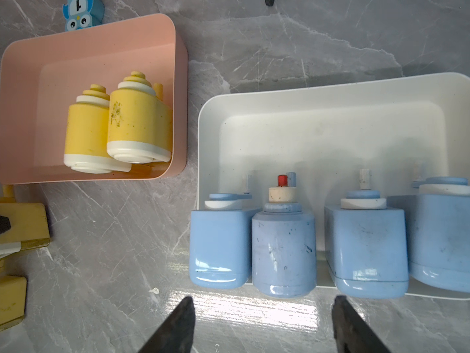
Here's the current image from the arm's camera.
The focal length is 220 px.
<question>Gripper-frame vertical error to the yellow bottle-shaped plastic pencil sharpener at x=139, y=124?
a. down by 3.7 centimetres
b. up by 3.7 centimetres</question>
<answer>b.</answer>
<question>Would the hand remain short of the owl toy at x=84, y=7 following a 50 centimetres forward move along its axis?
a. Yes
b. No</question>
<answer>b.</answer>
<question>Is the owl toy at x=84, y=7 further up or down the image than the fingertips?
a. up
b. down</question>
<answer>a.</answer>
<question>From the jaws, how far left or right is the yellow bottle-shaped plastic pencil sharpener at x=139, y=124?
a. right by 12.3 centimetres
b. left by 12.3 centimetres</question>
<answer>b.</answer>
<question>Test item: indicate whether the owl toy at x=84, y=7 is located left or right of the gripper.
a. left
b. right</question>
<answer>a.</answer>
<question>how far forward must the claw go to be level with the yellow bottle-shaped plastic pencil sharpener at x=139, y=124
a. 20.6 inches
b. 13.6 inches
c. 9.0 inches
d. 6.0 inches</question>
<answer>d.</answer>
